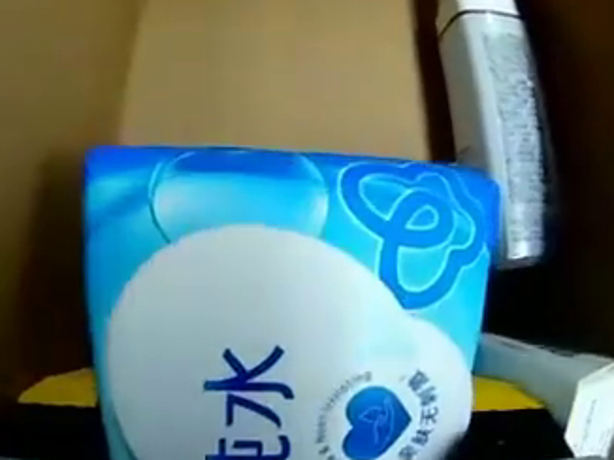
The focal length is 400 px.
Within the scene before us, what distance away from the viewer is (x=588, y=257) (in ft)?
0.302

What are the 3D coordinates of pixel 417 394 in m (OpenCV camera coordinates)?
(0.022, 0.032, 0.071)

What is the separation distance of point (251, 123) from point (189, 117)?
0.021 metres

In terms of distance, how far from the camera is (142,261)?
6.7 centimetres

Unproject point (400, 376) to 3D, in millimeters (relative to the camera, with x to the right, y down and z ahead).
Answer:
(18, 28, 70)

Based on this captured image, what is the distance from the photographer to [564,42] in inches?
3.85

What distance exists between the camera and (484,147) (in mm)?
105

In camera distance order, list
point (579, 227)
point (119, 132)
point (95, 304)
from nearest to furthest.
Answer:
1. point (95, 304)
2. point (579, 227)
3. point (119, 132)

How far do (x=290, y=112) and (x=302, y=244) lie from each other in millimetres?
70

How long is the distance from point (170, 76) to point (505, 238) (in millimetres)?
118

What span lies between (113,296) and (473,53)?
0.116m

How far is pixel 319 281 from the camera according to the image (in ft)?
0.227

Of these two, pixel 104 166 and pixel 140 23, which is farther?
pixel 140 23

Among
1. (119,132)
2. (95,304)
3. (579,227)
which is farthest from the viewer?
(119,132)

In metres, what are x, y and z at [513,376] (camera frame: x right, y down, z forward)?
(0.054, 0.039, 0.089)

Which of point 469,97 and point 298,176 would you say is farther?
point 469,97

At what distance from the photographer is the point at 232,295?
0.066m

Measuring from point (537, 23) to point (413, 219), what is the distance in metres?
0.097

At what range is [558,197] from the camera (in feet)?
0.341

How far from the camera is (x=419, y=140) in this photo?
131 millimetres

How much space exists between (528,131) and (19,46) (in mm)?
135

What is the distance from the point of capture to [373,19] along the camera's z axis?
13.1cm
